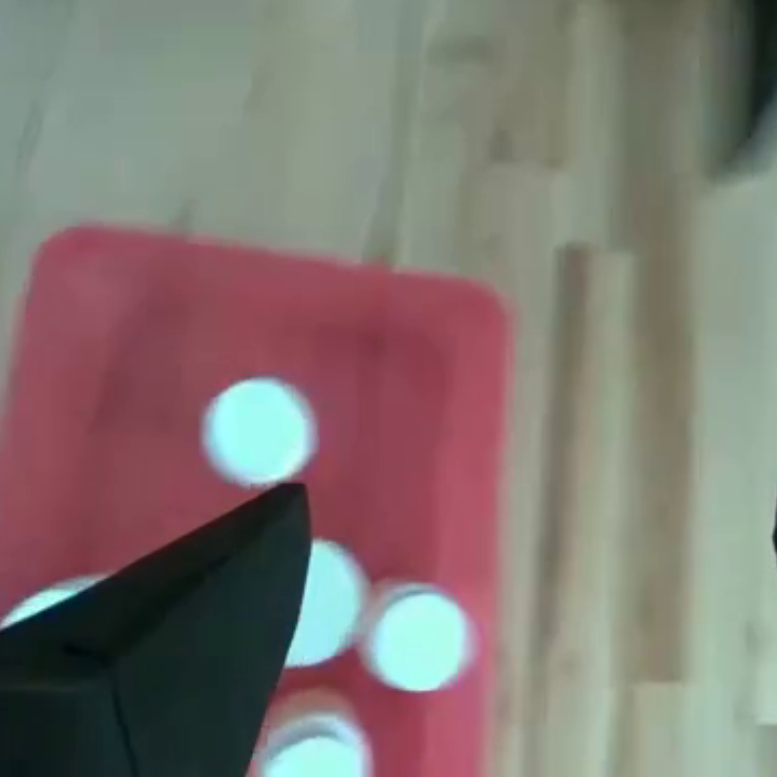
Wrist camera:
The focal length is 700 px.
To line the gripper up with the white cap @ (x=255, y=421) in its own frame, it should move 9.7 centimetres to the left and 4.6 centimetres down.
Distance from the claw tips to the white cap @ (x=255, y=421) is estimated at 17.9 centimetres.
